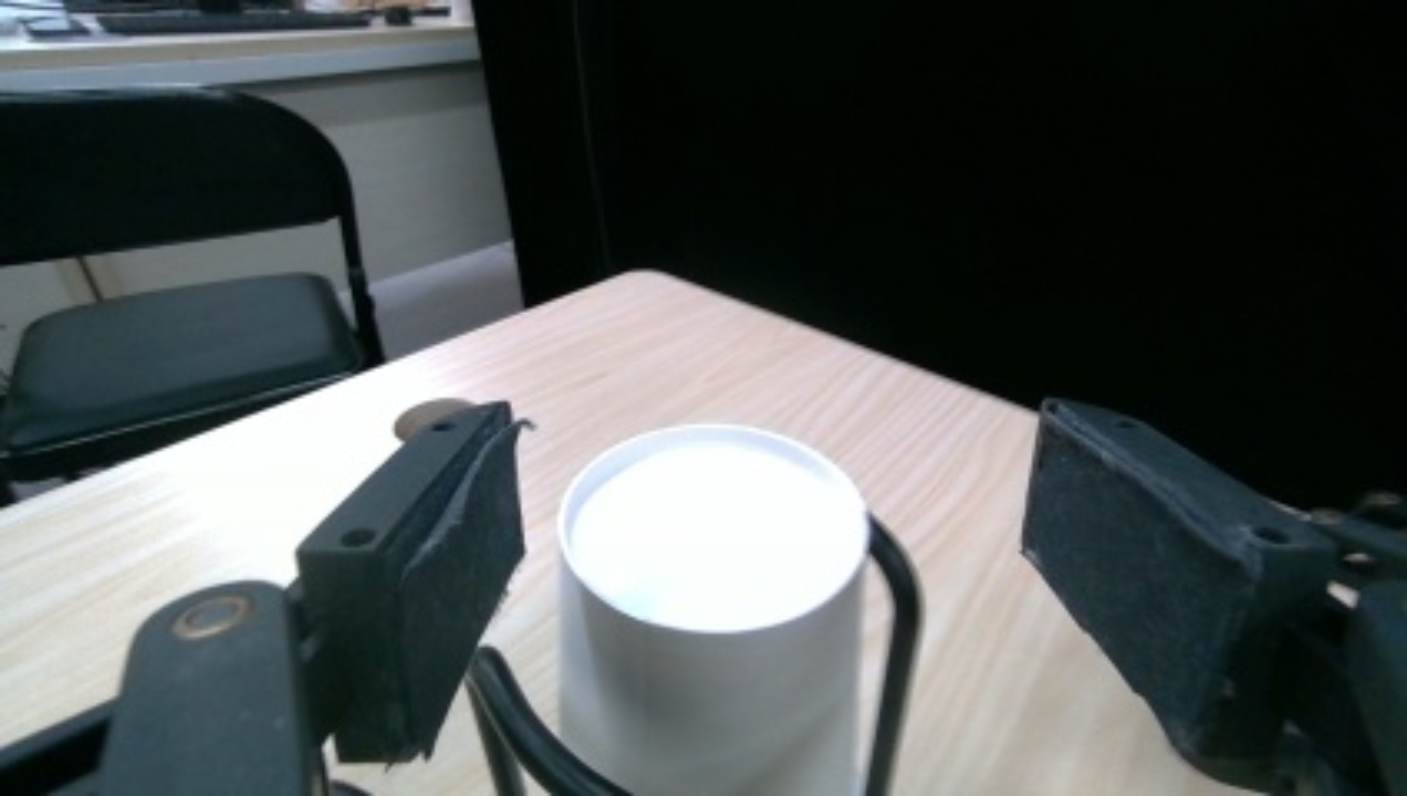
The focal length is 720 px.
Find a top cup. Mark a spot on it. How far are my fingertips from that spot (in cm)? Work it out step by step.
Where the fingertips would meet: at (765, 446), depth ≈ 11.4 cm
Top cup: at (715, 548), depth ≈ 13.7 cm
Ahead = object depth - fingertip depth = 13.7 - 11.4 = 2.3 cm
Right of the fingertips ≈ -0.8 cm
Down from the fingertips ≈ 2.1 cm
Distance = √(ahead² + right² + down²) = √(2.3² + (-0.8)² + 2.1²) = 3.2 cm
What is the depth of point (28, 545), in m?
0.327
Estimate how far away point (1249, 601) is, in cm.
6.5
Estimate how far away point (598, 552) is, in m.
0.136
